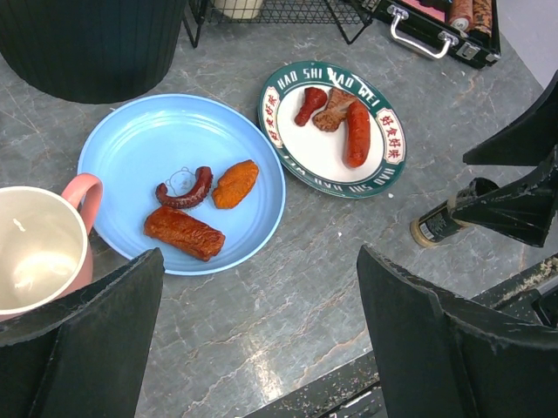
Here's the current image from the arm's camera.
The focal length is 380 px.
Prompt: Left or right: where is the blue plate seen at column 168, row 134 relative to the jaws?
Response: left

Prompt: Left or right: where is the pink-handled mug relative to the jaws?
Response: left

Prompt: Left or right: where is the green-rimmed plate seen at column 309, row 148 relative to the jaws?
Response: right

